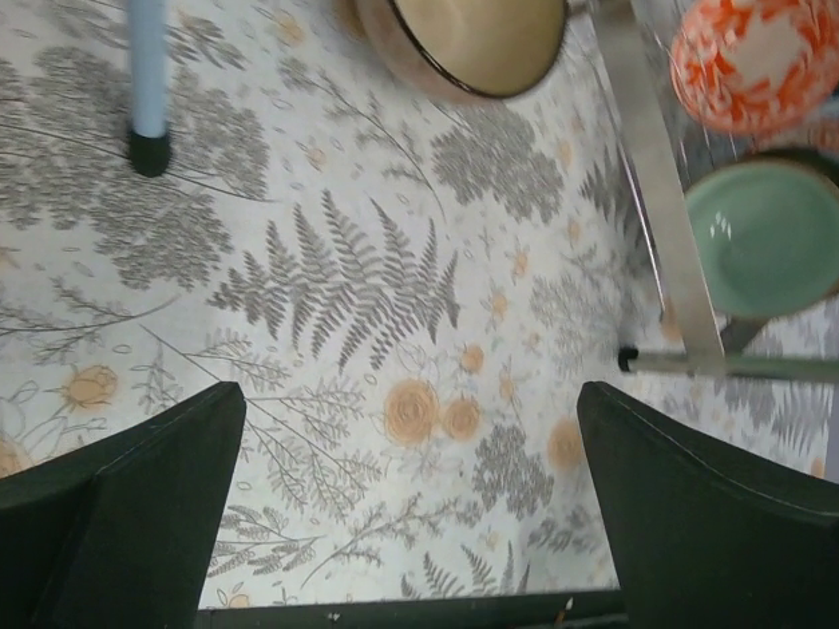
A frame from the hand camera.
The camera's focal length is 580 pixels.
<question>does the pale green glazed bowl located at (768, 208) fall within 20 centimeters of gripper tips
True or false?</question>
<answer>false</answer>
